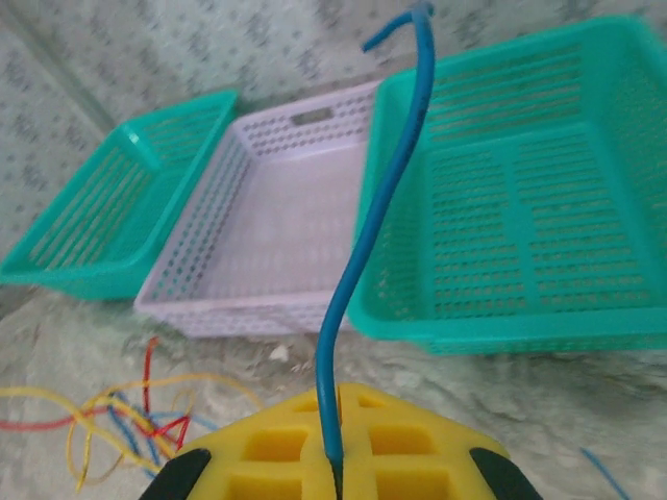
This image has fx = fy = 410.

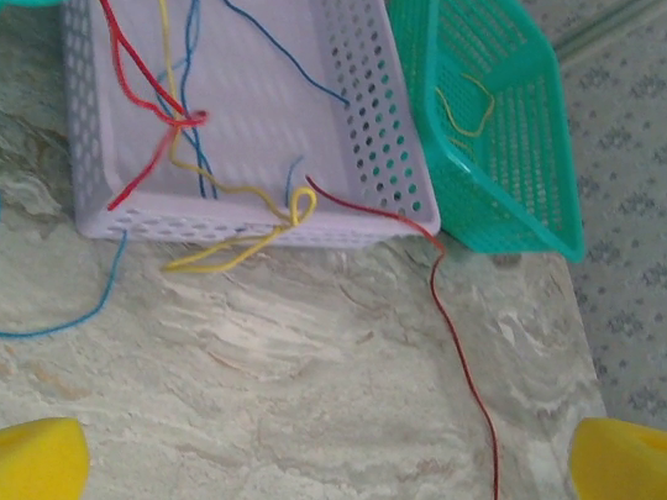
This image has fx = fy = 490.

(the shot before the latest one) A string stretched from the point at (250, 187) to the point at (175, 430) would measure 35 cm.
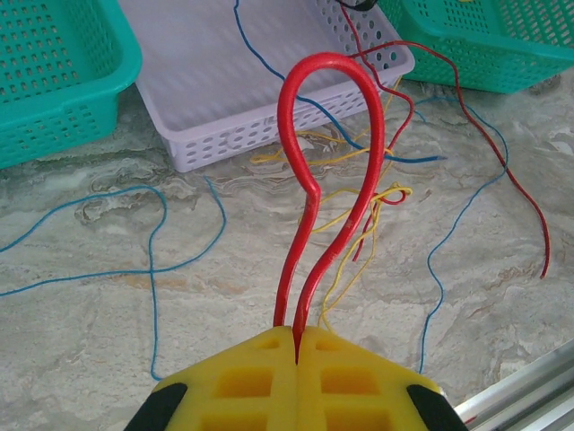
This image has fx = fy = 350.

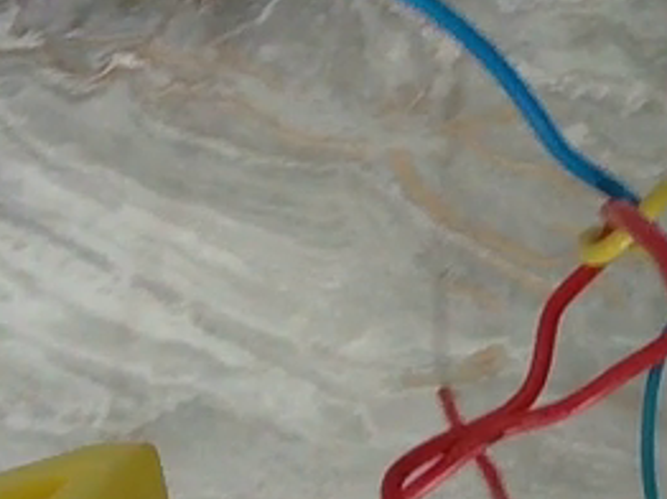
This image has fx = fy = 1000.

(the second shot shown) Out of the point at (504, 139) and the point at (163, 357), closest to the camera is the point at (163, 357).
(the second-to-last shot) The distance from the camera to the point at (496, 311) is 36 cm.
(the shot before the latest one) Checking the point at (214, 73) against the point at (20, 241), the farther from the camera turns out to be the point at (214, 73).
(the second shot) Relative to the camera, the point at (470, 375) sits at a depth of 49 cm.
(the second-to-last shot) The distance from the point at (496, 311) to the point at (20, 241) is 45 cm.
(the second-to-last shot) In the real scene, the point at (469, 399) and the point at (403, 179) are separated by 23 cm, point to point.
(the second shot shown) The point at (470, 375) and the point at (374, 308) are 14 cm apart.
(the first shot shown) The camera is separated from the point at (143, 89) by 75 cm.
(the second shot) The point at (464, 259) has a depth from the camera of 55 cm.
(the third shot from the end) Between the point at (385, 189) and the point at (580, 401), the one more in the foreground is the point at (385, 189).
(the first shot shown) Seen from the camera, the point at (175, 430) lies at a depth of 39 cm.
